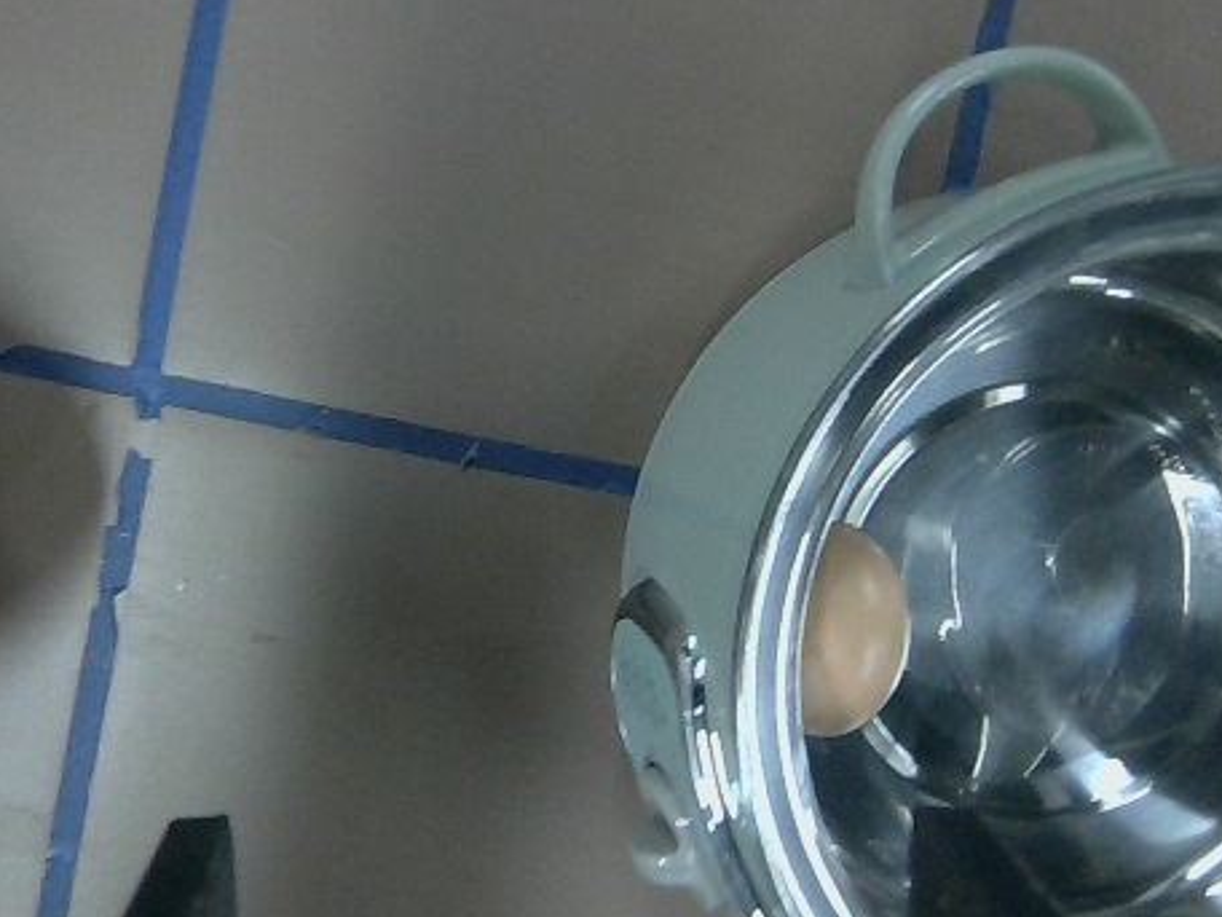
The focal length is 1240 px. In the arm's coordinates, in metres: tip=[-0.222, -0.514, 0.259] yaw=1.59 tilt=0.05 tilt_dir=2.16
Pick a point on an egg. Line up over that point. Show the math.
Egg: at (856, 607)
Where the gripper would land: (472, 521)
Offset right in the picture ≈ 0.101 m
Offset up in the picture ≈ -0.011 m
Picture right, in the arm's axes = (cos(yaw), sin(yaw)) = (cos(1.59), sin(1.59)) = (-0.019, 1.000)
Picture up, in the arm's axes = (-sin(yaw), cos(yaw)) = (-1.000, -0.019)
Move = offset right * picture right + offset up * picture up = 0.101 * (-0.019, 1.000) + (-0.011) * (-1.000, -0.019) = (0.009, 0.101) m
Target = tip + move = (-0.222, -0.514) + (0.009, 0.101) = (-0.213, -0.413) m
Distance to move = sqrt(0.009^2 + 0.101^2) = 0.101 m
Already lined up (within 0.02 m)? 0.101 >= 0.02, so no
